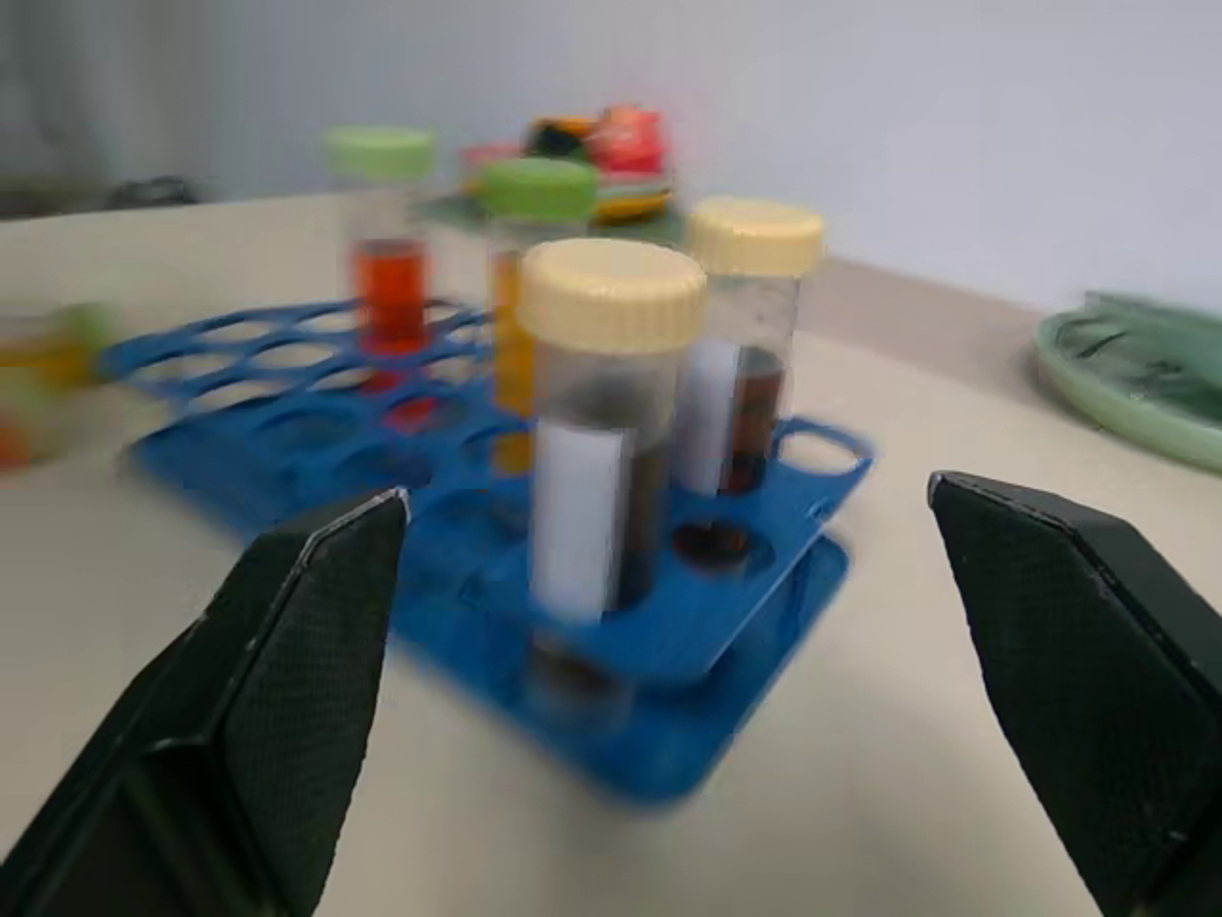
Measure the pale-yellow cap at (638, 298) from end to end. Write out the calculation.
Physical size: about 3.3 cm
Edges: (523, 290), (704, 304)
Size in pixels = sqrt((704 - 523)^2 + (304 - 290)^2) = 182 px
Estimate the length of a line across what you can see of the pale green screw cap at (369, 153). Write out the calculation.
Physical size: about 3.5 cm
Edges: (327, 153), (434, 153)
Size in pixels = 434 - 327 = 107 px
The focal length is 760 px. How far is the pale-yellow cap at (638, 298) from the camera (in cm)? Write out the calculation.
Depth = focal length * physical size / size in pixels = 760 * 3.3 / 182 = 13.8 cm
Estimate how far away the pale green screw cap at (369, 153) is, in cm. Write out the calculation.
Depth = focal length * physical size / size in pixels = 760 * 3.5 / 107 = 24.9 cm
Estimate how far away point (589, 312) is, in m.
0.128
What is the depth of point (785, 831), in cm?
16.8
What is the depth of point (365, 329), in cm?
27.8
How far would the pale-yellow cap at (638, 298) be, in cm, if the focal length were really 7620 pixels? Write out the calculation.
Depth = focal length * physical size / size in pixels = 7620 * 3.3 / 182 = 138.2 cm
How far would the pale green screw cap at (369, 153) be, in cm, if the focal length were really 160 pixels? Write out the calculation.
Depth = focal length * physical size / size in pixels = 160 * 3.5 / 107 = 5.2 cm
